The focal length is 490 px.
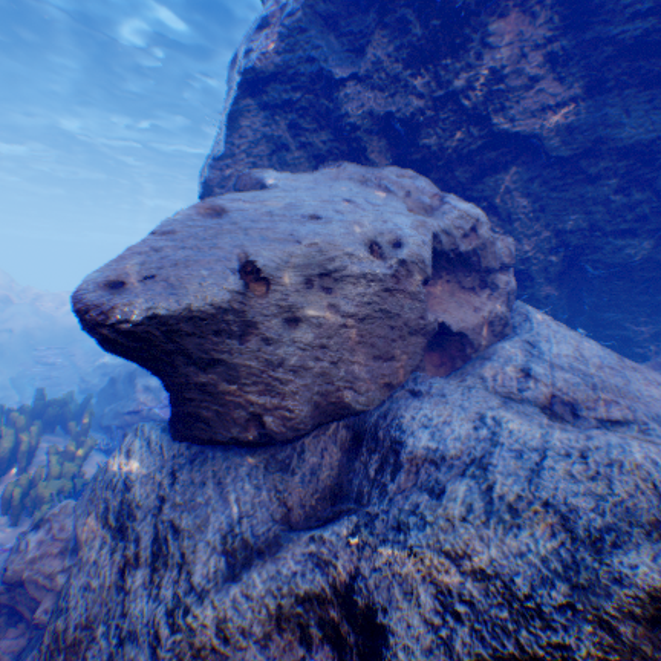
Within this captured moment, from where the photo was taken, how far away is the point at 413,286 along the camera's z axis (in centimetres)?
368

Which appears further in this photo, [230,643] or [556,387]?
[556,387]

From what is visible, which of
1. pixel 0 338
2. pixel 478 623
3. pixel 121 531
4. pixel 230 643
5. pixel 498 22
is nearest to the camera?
pixel 478 623

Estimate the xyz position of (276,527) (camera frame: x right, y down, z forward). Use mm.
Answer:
(-292, 1086, 2838)

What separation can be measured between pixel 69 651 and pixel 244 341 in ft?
5.82

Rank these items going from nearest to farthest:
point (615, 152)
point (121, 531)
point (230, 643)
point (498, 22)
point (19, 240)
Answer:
point (230, 643) → point (121, 531) → point (498, 22) → point (615, 152) → point (19, 240)

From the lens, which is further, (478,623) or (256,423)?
(256,423)

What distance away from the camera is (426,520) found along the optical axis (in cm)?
232

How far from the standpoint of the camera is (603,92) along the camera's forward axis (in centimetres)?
459

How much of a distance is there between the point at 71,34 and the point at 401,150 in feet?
54.0

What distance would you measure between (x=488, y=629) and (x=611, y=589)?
0.49 metres

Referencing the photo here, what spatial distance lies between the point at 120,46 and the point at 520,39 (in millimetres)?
16671

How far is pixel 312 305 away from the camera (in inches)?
130

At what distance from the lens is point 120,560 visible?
113 inches

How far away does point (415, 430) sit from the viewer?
9.97 feet

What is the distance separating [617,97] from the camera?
15.0ft

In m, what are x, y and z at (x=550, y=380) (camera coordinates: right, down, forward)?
(1.75, 0.39, 3.81)

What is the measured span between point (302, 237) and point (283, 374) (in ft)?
3.11

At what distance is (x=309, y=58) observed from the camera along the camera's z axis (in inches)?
193

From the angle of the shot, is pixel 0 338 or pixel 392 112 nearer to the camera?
pixel 392 112

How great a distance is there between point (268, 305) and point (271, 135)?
3133mm

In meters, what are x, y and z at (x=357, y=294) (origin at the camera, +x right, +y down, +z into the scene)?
(0.20, -0.26, 3.44)

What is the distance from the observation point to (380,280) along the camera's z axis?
3482 mm
